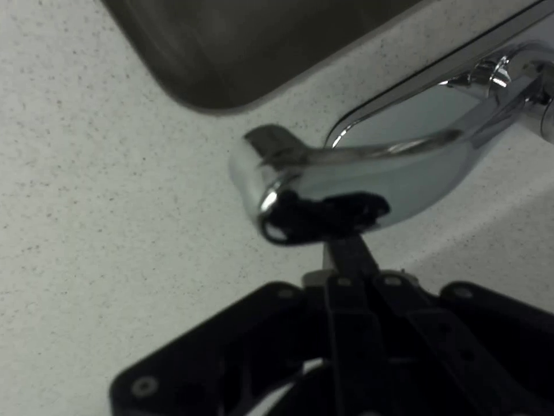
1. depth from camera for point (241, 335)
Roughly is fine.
around 10 cm
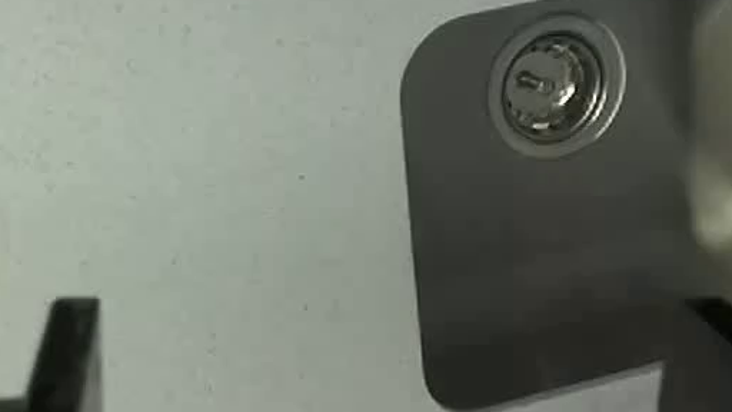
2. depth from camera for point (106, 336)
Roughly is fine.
around 61 cm
